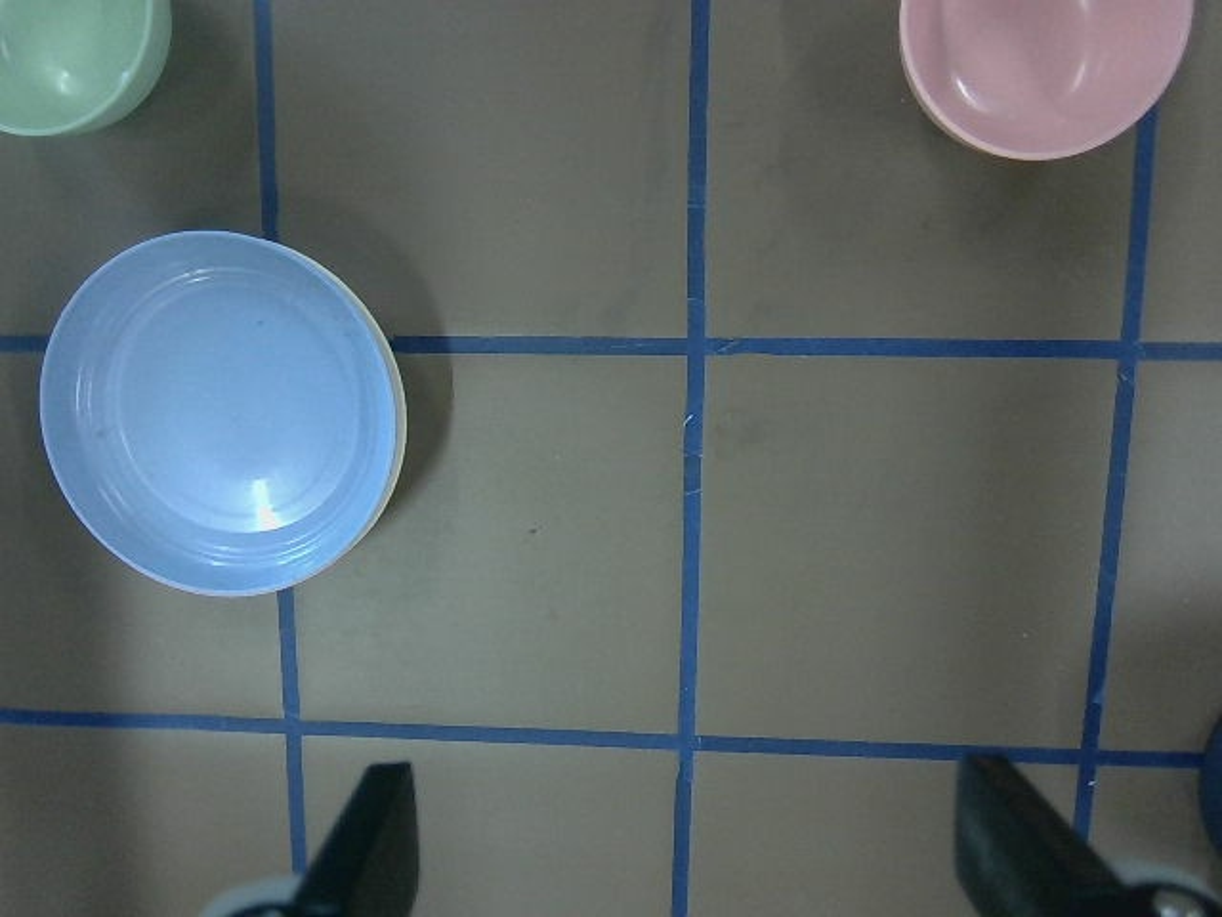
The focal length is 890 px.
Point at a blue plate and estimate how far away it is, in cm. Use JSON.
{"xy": [222, 405], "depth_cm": 52.5}
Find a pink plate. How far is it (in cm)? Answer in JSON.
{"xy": [1020, 77], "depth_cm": 46.7}
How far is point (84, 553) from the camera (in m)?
0.553
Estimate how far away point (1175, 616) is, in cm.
51.1
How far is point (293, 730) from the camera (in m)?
0.561
